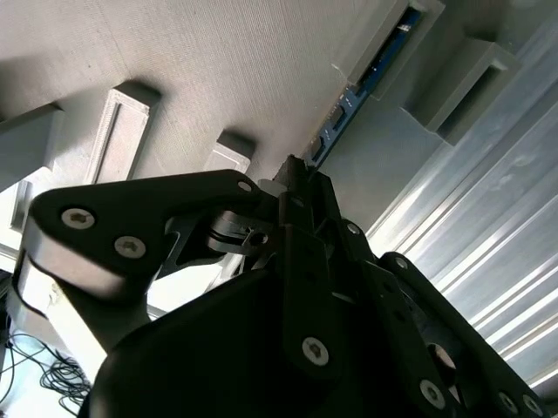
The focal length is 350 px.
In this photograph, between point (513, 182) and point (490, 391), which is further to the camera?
point (513, 182)

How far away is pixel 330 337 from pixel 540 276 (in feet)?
0.633

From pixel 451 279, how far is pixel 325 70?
0.472 feet

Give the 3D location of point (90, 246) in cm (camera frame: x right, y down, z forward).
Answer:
(-3.8, 0.8, 7.0)

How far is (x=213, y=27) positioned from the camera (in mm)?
136

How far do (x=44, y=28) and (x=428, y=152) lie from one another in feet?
0.566

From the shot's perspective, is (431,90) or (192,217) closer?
(192,217)

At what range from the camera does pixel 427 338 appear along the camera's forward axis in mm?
104

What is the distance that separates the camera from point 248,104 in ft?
0.495

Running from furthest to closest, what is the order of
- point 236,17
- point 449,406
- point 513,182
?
point 513,182 > point 236,17 > point 449,406

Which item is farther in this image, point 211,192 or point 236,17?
point 236,17

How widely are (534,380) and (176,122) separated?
29.9 cm

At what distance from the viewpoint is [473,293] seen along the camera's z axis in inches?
8.23

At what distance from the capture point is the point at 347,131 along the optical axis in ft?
0.512

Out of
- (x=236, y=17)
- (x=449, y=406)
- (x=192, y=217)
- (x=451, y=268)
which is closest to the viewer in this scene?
(x=449, y=406)

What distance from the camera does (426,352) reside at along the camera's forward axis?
8.0cm

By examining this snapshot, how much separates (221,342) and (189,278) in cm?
15.6

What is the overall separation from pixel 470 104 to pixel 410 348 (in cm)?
9.4

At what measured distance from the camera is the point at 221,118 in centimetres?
15.5

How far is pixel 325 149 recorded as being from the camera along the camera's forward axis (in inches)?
5.87

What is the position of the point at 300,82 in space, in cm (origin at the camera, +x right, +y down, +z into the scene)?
(0.9, -5.2, 14.6)

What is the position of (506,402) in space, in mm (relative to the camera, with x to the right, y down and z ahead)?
(55, 47, 82)

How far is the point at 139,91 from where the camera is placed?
146mm
